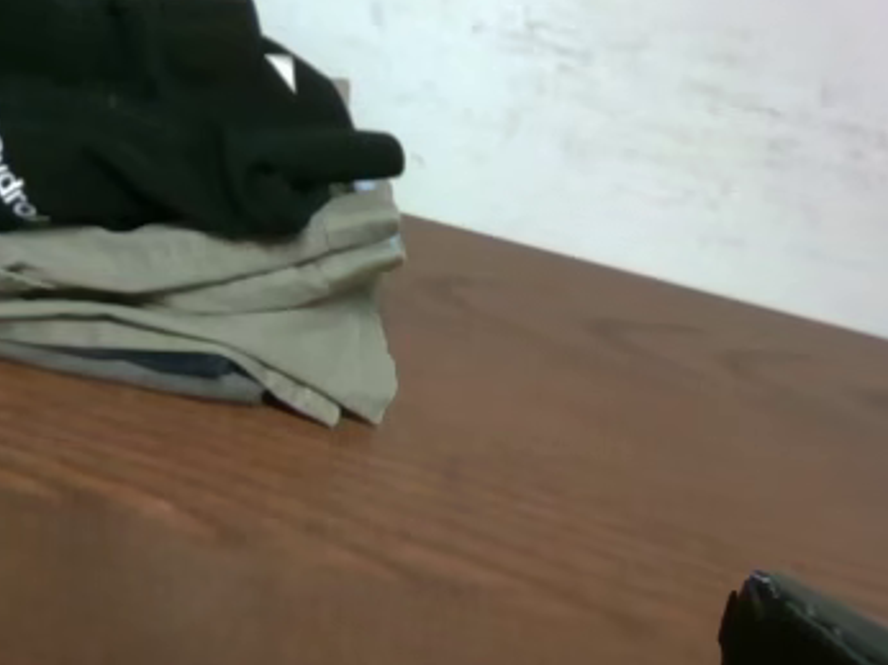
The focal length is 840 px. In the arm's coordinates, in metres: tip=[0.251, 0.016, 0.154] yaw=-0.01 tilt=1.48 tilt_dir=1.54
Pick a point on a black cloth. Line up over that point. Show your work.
Black cloth: pixel (109, 109)
Spot straight below the gripper: below the picture
Gap right in the picture: about -0.090 m
Gap up in the picture: about 0.310 m
Picture right, in the arm's axes = (cos(yaw), sin(yaw)) = (cos(-0.01), sin(-0.01)) = (1.000, -0.010)
Picture up, in the arm's axes = (-sin(yaw), cos(yaw)) = (0.010, 1.000)
Move = gap right * picture right + gap up * picture up = -0.090 * (1.000, -0.010) + 0.310 * (0.010, 1.000) = (-0.087, 0.311) m
New position = tip + move = (0.251, 0.016) + (-0.087, 0.311) = (0.164, 0.327) m
Length of the move = sqrt((-0.087)^2 + 0.311^2) = 0.323 m
Lined up already (within 0.02 m)? 0.323 >= 0.02, so no
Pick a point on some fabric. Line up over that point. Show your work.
Fabric: pixel (160, 288)
Spot straight below the gripper: below the picture
Gap right in the picture: about -0.049 m
Gap up in the picture: about 0.254 m
Picture right, in the arm's axes = (cos(yaw), sin(yaw)) = (cos(-0.01), sin(-0.01)) = (1.000, -0.010)
Picture up, in the arm's axes = (-sin(yaw), cos(yaw)) = (0.010, 1.000)
Move = gap right * picture right + gap up * picture up = -0.049 * (1.000, -0.010) + 0.254 * (0.010, 1.000) = (-0.046, 0.254) m
New position = tip + move = (0.251, 0.016) + (-0.046, 0.254) = (0.205, 0.270) m
Length of the move = sqrt((-0.046)^2 + 0.254^2) = 0.258 m
Lined up already (within 0.02 m)? 0.258 >= 0.02, so no
